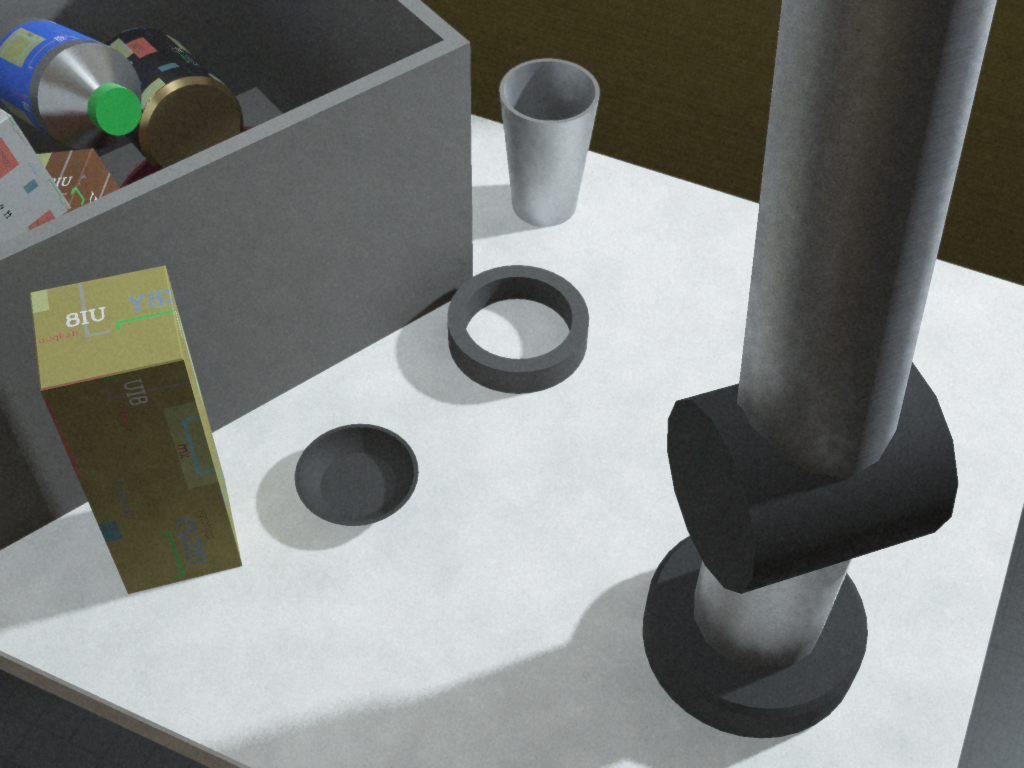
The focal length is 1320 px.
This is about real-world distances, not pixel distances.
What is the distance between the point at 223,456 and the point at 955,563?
47.7 cm

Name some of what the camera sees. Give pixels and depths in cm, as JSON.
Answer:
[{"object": "can", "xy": [176, 99], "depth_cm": 87.8}, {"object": "bowl", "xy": [356, 474], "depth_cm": 86.3}]

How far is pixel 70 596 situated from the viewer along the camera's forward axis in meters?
0.809

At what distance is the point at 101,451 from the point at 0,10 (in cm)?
38.9

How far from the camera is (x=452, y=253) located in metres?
0.927

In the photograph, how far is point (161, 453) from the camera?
0.715 meters

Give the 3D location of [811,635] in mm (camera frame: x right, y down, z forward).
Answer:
(165, 139, 729)

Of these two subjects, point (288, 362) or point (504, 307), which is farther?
point (504, 307)

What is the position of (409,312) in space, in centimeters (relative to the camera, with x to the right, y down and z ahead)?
(-7.3, -5.1, 94.0)

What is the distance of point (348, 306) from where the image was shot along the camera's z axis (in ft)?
2.923

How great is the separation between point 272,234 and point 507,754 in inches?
13.23

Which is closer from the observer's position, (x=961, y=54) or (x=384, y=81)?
(x=961, y=54)

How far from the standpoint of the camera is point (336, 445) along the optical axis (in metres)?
0.871

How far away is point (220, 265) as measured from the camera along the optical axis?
2.582ft

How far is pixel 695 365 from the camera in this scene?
929mm

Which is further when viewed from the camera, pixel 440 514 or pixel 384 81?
pixel 440 514

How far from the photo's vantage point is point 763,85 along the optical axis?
1.304 meters

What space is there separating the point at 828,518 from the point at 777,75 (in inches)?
8.40
